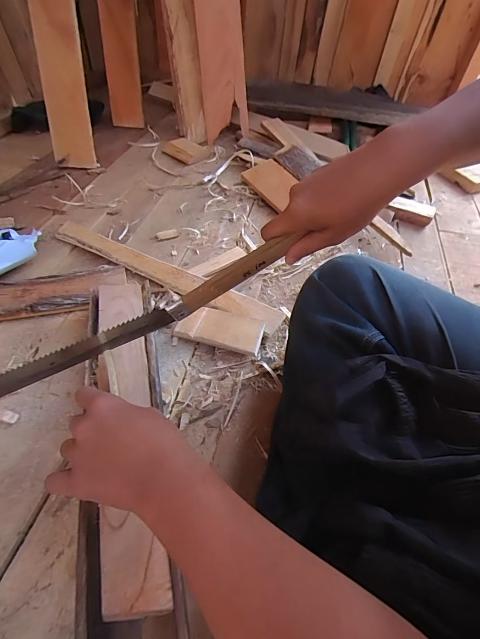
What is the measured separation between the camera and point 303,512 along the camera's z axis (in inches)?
10.07

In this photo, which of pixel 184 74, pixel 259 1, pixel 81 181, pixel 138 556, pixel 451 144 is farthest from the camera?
pixel 259 1

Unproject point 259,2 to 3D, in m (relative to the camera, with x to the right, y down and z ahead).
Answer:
(0.063, -1.056, 1.116)

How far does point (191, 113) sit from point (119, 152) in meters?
0.268

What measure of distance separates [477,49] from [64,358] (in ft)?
4.642

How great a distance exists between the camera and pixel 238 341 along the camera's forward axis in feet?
1.678

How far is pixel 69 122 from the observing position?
2.809 ft

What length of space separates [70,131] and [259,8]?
0.802 meters

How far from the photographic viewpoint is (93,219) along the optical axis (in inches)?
28.51

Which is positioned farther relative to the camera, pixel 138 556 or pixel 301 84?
pixel 301 84

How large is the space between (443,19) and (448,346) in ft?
4.194

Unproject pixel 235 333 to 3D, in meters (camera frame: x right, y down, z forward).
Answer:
(-0.007, 0.022, 0.518)

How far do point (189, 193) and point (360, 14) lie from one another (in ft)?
2.785

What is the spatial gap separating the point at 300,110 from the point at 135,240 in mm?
720

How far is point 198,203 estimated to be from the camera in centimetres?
79.7

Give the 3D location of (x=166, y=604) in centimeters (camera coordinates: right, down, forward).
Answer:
(-6.3, 24.5, 28.9)

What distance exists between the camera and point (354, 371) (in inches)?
11.09

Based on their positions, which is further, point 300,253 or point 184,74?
point 184,74

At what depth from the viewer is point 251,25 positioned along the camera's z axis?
3.840ft

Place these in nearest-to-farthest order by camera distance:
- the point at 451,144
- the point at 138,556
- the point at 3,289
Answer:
the point at 451,144 → the point at 138,556 → the point at 3,289

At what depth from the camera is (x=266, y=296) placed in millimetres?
609

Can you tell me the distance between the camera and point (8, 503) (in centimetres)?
36.5

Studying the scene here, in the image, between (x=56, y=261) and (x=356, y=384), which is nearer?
(x=356, y=384)
